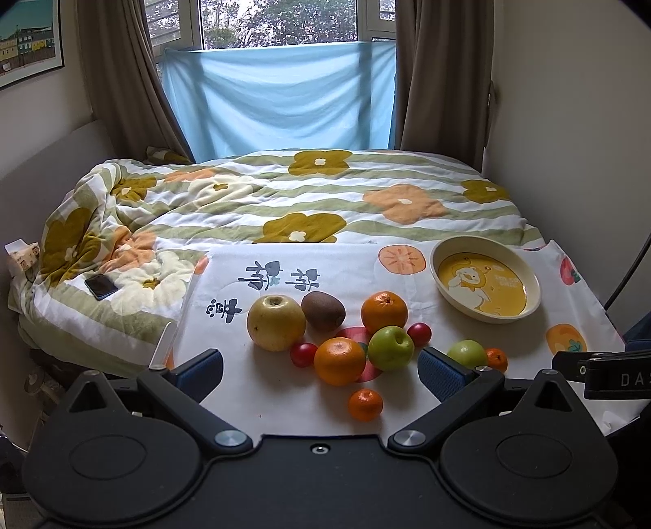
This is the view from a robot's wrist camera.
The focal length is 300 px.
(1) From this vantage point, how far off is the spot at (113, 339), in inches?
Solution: 24.8
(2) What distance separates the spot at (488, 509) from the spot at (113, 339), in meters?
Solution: 0.821
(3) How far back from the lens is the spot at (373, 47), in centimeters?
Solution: 124.3
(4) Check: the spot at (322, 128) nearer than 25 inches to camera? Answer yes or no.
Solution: No
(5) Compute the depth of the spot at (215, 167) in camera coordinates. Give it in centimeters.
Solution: 124.4
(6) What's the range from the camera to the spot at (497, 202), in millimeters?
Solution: 975
